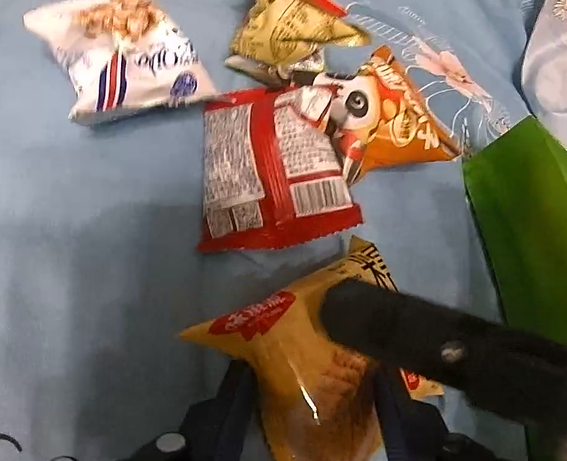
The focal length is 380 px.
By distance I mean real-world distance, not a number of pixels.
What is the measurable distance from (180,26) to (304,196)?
14.3 centimetres

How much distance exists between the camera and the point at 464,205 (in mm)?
242

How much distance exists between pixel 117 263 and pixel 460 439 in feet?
0.392

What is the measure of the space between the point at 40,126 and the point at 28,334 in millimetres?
86

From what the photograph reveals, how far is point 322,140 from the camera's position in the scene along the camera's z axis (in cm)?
14.5

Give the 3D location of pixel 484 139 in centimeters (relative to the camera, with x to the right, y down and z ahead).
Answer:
(18.3, -8.9, 30.9)

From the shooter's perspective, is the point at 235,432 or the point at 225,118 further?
the point at 225,118

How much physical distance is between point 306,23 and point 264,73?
1.35 inches

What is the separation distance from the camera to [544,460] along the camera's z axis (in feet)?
0.511

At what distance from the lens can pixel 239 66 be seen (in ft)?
0.639

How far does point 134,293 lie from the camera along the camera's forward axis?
123 mm

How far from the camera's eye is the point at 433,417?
0.261ft

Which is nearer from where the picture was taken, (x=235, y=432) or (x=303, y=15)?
(x=235, y=432)

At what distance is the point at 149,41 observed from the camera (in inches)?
5.39

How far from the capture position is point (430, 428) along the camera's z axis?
76 mm

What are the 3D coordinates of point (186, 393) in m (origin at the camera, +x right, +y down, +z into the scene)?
(-0.033, 0.053, 0.115)

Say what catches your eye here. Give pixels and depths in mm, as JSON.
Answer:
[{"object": "light blue floral cloth", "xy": [9, 219], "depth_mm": 112}, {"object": "yellow snack packet", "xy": [312, 385], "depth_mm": 102}, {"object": "crumpled olive-green packet", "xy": [293, 27], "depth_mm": 170}, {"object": "white peanut packet", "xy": [120, 58], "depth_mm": 129}, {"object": "red packet", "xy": [275, 169], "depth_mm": 144}, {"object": "green bin", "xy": [553, 256], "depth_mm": 181}]

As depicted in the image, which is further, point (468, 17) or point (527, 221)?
point (468, 17)
